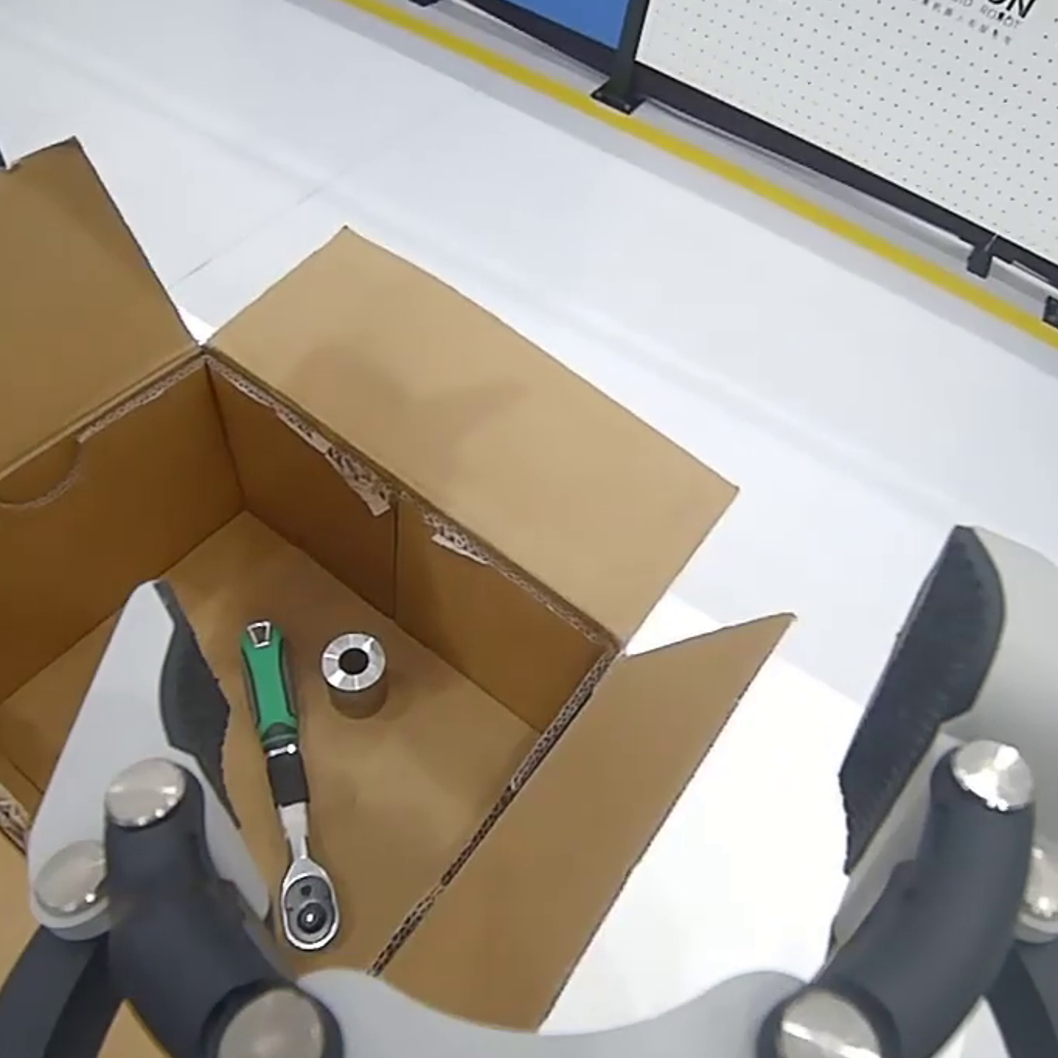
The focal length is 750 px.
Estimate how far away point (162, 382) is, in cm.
43.0
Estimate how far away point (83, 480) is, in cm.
41.9
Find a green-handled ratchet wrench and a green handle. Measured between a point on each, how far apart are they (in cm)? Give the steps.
Green-handled ratchet wrench: pixel (308, 906), depth ≈ 42.1 cm
Green handle: pixel (267, 673), depth ≈ 47.4 cm
Difference across the image ≈ 12.5 cm
Depth difference = 47.4 - 42.1 = 5.3 cm
Straight-line distance = √(difference across the image² + depth difference²) = √(12.5² + 5.3²) = 13.6 cm
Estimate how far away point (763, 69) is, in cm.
209.1
